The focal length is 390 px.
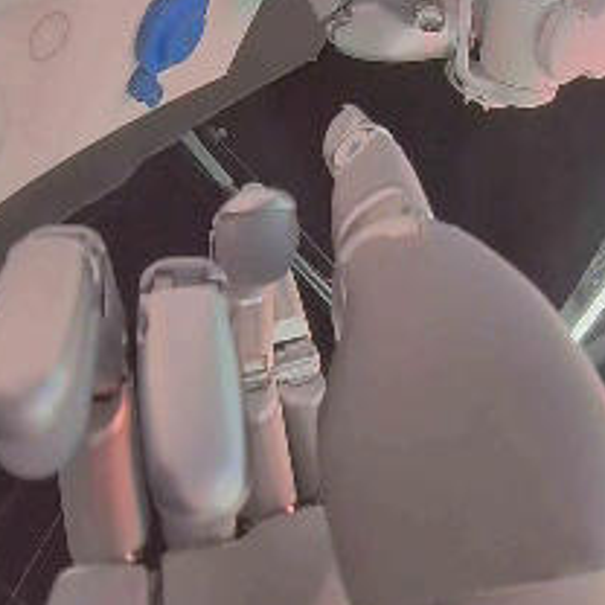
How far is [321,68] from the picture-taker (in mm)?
876

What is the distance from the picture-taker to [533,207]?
0.94m

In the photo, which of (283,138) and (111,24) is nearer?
(111,24)

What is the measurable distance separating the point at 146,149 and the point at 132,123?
0.06 m

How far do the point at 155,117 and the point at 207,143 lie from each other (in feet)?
2.26

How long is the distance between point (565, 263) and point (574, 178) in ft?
0.73

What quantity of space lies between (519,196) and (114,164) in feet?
3.18

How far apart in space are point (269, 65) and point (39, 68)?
0.41m

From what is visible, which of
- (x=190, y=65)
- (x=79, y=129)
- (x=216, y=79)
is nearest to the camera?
(x=79, y=129)

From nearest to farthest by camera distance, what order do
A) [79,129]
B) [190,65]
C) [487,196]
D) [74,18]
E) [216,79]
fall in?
[74,18], [79,129], [190,65], [216,79], [487,196]

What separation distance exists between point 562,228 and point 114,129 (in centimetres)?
110.7

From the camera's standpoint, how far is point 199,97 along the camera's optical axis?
400mm

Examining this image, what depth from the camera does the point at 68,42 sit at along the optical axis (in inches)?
6.99

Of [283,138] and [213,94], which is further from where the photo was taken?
[283,138]

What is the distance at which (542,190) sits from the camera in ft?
2.98

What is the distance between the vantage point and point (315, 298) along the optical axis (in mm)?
1044

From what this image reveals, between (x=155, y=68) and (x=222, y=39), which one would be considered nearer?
(x=155, y=68)

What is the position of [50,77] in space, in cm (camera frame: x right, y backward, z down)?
(-14.2, -18.2, -9.5)

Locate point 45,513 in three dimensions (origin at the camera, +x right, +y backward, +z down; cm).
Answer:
(-46.8, -60.3, 30.2)

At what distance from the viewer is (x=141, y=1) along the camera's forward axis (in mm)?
207

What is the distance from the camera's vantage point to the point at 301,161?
3.285 feet

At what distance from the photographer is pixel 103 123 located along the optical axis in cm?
26.2

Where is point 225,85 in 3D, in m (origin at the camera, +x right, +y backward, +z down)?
(-0.097, -0.444, -0.205)
